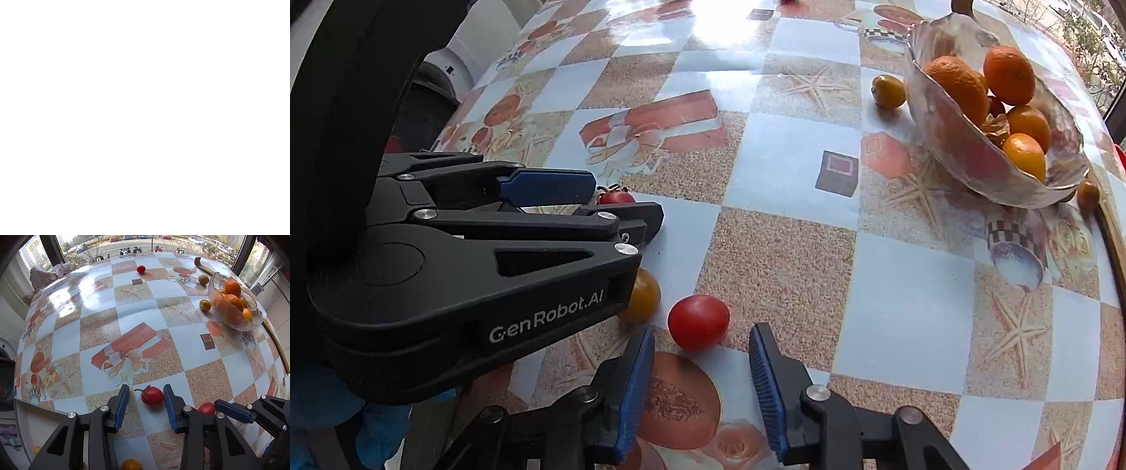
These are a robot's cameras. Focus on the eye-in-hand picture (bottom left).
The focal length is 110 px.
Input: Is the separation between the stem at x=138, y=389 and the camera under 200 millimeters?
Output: Yep.
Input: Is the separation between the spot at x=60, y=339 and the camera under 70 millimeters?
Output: Nope.
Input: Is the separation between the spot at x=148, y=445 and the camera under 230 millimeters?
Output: Yep.
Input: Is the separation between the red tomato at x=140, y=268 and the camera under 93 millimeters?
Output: Nope.
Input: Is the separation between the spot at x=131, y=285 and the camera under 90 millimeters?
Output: Nope.
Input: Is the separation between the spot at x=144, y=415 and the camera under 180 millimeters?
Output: Yep.
